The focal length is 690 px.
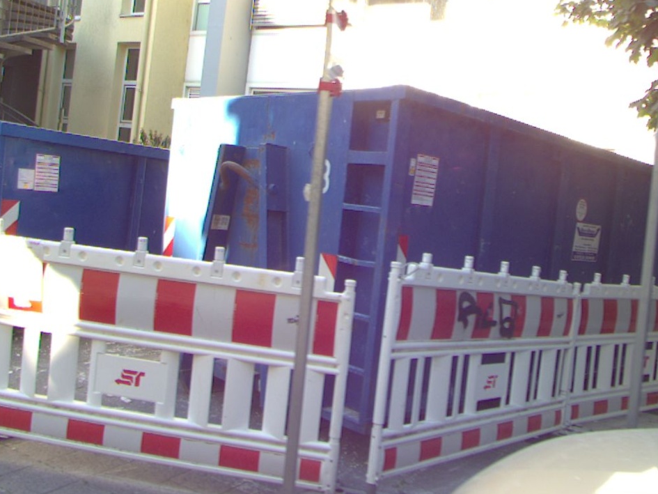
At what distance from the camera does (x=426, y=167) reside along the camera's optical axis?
4.04 meters

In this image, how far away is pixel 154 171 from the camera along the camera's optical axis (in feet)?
21.6

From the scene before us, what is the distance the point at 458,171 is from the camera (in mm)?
4268

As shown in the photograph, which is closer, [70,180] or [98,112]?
[70,180]

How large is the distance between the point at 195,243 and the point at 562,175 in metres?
2.81

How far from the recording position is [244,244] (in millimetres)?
4765

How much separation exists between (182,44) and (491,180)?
10702 mm

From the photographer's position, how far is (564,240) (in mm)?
5242

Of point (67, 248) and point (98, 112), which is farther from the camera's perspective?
point (98, 112)

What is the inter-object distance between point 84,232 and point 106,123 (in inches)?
329

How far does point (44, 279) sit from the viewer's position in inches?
138

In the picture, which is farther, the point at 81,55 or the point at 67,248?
the point at 81,55

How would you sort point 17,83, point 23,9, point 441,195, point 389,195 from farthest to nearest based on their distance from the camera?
point 17,83 > point 23,9 > point 441,195 > point 389,195

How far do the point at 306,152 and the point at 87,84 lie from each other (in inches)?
439

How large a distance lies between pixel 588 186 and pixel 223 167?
293 cm

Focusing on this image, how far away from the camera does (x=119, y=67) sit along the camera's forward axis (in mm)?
13807

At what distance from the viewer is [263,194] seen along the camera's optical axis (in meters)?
4.31

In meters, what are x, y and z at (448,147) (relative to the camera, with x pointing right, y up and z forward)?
(0.73, 0.59, 4.17)

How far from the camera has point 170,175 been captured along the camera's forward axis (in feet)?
17.8

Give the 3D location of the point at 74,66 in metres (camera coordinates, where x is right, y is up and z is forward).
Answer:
(-5.20, 3.58, 14.29)

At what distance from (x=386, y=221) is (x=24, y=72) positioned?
14.5 meters

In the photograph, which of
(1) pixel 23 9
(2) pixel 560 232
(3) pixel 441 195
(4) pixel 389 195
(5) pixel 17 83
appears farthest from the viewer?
(5) pixel 17 83

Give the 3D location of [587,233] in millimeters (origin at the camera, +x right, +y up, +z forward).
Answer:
(2125, 107, 5553)
